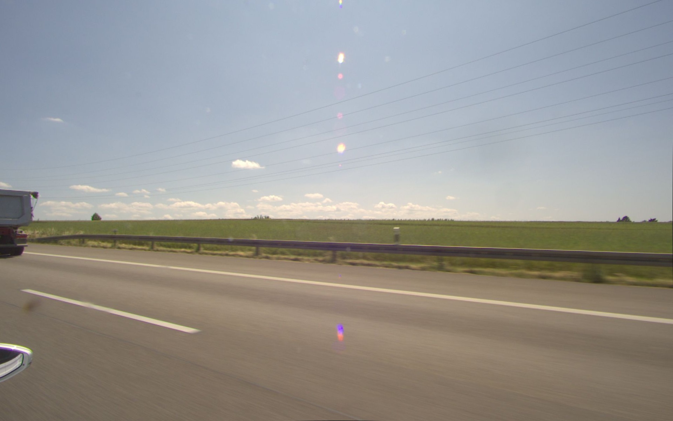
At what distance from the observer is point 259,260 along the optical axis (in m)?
13.5

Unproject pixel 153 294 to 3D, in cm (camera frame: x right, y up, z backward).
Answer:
(-377, -153, -706)

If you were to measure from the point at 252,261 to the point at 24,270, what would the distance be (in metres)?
6.92

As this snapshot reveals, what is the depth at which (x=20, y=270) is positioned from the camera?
1063 cm

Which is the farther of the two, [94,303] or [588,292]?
[588,292]

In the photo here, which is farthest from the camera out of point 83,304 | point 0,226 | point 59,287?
point 0,226

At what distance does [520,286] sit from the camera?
313 inches

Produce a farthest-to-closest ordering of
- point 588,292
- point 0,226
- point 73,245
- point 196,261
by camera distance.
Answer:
point 73,245 → point 0,226 → point 196,261 → point 588,292

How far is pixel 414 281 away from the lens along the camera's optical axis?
8639mm

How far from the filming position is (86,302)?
21.5 ft

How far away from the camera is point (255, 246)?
15.4 metres

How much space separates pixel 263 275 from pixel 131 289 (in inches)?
126

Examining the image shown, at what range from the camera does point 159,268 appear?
36.4 feet

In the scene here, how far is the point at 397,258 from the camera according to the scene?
17463mm

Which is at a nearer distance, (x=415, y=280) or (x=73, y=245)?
(x=415, y=280)

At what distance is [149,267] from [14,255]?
29.2 ft

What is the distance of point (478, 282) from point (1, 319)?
30.6 ft

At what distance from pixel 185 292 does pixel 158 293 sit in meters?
0.52

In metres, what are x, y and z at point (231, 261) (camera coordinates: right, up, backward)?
(-4.06, -1.64, -13.19)

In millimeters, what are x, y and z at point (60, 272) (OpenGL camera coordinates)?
(-8243, -1593, -10253)

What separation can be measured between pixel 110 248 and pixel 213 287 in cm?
1470

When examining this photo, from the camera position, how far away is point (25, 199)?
15.7 m

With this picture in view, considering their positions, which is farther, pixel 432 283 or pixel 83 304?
pixel 432 283
